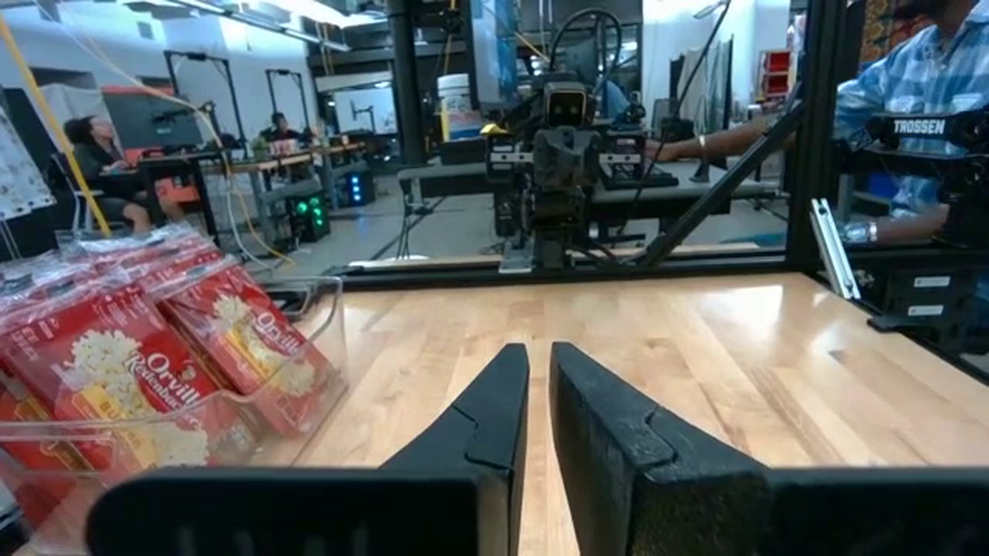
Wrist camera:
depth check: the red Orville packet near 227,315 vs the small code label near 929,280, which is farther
The small code label
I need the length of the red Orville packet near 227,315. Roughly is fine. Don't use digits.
One hundred fifty-nine millimetres
